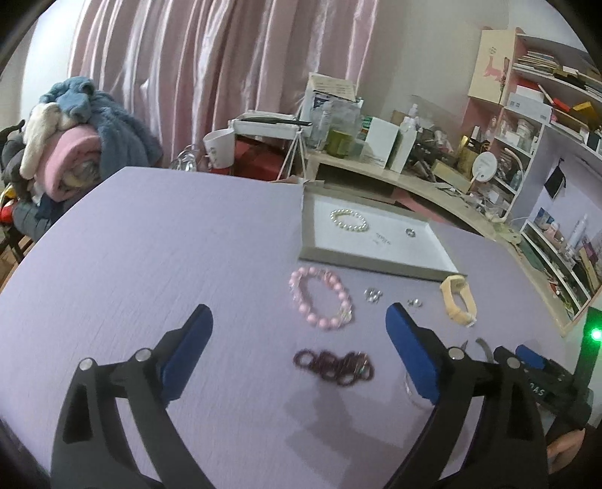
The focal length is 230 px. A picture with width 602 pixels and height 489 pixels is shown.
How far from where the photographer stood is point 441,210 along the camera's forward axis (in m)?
0.79

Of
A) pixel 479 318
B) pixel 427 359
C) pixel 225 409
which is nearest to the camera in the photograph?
pixel 427 359

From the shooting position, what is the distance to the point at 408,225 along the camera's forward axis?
1.522 feet

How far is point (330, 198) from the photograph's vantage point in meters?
0.45

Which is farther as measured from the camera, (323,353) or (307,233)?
(307,233)

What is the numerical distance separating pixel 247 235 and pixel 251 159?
0.51 metres

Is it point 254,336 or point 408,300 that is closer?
point 254,336

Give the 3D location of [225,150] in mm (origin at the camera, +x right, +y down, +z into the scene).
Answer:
(-218, -278, 611)

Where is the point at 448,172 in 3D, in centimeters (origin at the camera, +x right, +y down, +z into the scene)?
(70.8, -35.0, 89.8)

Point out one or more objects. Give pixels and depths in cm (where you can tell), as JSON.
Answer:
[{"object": "grey tray", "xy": [312, 256], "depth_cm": 30.1}, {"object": "yellow watch", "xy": [458, 299]}, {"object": "dark red bead bracelet", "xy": [334, 367]}, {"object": "pink bead bracelet", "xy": [323, 298]}, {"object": "cluttered beige desk", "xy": [414, 180], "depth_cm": 84.6}, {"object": "pearl bracelet", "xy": [348, 220]}]

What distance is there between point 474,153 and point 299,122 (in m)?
0.93

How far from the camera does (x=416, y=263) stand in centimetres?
36.0

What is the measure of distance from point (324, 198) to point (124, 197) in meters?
0.39

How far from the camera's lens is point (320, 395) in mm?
173

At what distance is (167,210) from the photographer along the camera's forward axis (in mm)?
331

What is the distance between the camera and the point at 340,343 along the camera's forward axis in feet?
0.72

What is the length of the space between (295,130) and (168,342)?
686 millimetres

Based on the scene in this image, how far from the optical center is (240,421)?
14.1 centimetres
